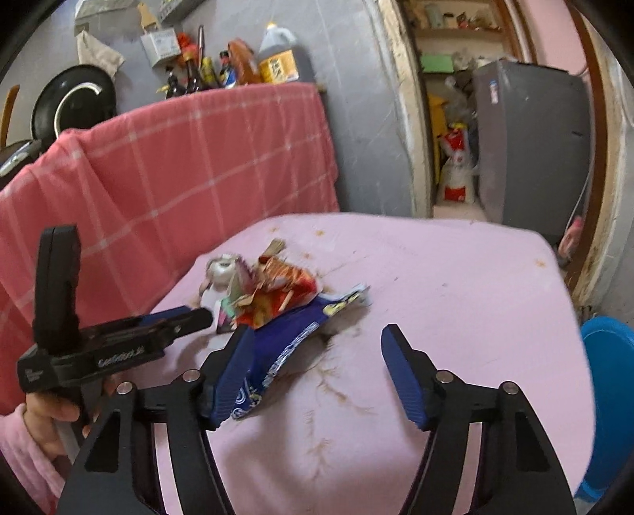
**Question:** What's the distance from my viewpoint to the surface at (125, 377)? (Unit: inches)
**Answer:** 6.6in

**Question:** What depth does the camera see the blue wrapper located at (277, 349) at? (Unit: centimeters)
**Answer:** 13.7cm

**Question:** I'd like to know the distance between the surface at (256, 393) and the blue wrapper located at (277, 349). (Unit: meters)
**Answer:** 0.030m

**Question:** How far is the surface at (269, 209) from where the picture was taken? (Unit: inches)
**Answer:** 18.1in

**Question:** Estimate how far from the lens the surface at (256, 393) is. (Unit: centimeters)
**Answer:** 12.2cm

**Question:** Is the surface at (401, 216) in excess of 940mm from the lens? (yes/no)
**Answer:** no

